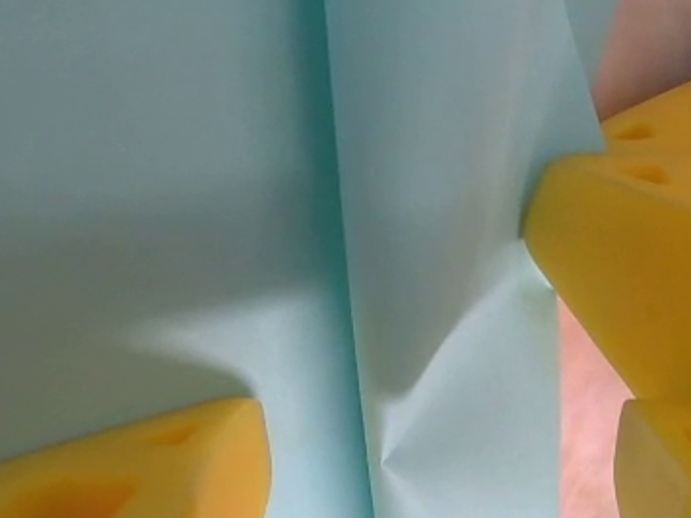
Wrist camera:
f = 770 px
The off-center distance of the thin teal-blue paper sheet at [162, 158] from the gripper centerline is 1.1 inches left.
